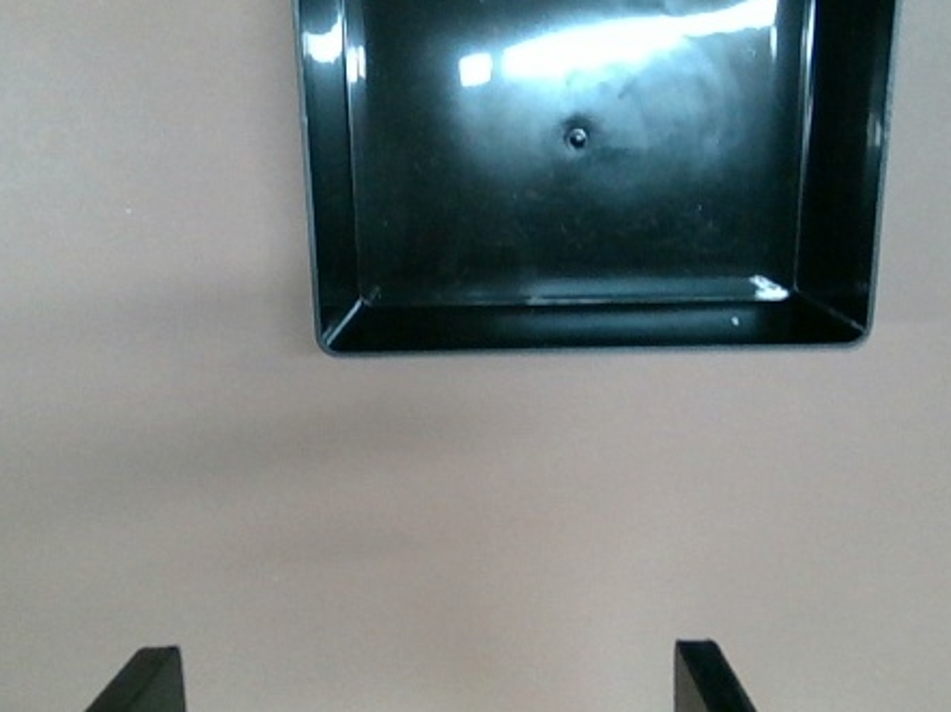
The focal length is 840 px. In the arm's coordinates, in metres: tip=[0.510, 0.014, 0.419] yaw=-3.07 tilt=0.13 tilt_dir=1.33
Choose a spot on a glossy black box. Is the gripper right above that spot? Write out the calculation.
Glossy black box: at (590, 117)
Spot straight below the gripper: (488, 293)
Gap right in the picture ≈ 0.069 m
Gap up in the picture ≈ 0.117 m
Picture right, in the arm's axes = (cos(yaw), sin(yaw)) = (cos(-3.07), sin(-3.07)) = (-0.997, -0.072)
Picture up, in the arm's axes = (-sin(yaw), cos(yaw)) = (0.072, -0.997)
Move = gap right × picture right + gap up × picture up = 0.069 × (-0.997, -0.072) + 0.117 × (0.072, -0.997) = (-0.060, -0.122) m
New position = tip + move = (0.510, 0.014) + (-0.060, -0.122) = (0.450, -0.108) m
Length of the move = √((-0.060)² + (-0.122)²) = 0.136 m
Lined up (within 0.02 m)? 0.136 ≥ 0.02, so no
